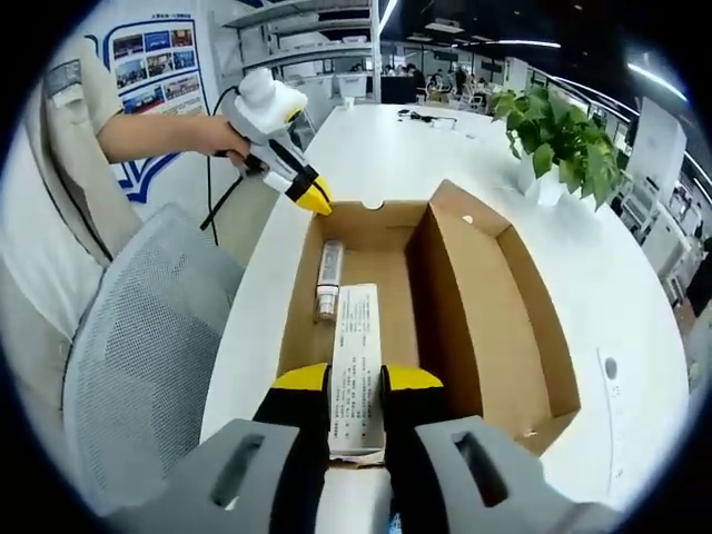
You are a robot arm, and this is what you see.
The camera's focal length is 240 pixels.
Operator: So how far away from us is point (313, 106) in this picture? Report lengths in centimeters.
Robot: about 103.7 centimeters
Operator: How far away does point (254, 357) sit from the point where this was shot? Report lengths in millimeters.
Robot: about 252 millimeters
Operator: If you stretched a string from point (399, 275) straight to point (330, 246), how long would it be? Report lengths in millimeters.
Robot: about 105 millimeters
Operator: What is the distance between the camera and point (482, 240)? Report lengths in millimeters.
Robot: about 306 millimeters
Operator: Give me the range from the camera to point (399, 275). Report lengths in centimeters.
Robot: about 32.7 centimeters
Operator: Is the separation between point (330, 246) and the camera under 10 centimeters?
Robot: no
